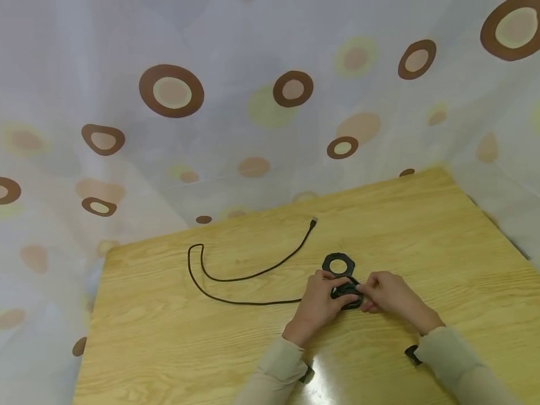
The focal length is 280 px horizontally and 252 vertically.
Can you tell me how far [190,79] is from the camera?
46.0 cm

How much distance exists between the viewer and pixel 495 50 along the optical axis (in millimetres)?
469

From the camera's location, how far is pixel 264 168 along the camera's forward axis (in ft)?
2.145

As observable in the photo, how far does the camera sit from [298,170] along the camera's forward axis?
68.5cm

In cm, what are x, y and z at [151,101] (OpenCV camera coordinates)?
(-19.8, -18.8, 47.0)

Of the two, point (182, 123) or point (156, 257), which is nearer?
point (182, 123)

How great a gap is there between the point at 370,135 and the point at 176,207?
1.670 feet

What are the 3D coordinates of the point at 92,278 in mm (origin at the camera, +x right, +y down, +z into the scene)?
(-462, 219, 734)

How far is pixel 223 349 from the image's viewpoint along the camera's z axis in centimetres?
58.3

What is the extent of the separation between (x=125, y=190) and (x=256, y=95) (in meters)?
0.373

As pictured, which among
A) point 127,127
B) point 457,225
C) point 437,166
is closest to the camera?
point 127,127

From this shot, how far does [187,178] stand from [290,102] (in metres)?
0.293

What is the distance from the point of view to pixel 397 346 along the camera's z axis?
20.28 inches

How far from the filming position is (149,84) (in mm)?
453

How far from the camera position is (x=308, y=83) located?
495 mm

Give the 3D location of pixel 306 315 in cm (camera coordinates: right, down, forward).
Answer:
(6.4, 21.7, 48.0)

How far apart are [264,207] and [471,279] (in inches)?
20.11

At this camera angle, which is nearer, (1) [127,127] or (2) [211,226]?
(1) [127,127]

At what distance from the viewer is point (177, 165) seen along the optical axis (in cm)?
59.4

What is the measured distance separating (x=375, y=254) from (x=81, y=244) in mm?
701

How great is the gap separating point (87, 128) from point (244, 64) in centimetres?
29.5

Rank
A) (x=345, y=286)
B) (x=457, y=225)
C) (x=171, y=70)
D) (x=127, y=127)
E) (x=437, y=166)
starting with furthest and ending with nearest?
(x=437, y=166) > (x=457, y=225) > (x=345, y=286) > (x=127, y=127) > (x=171, y=70)
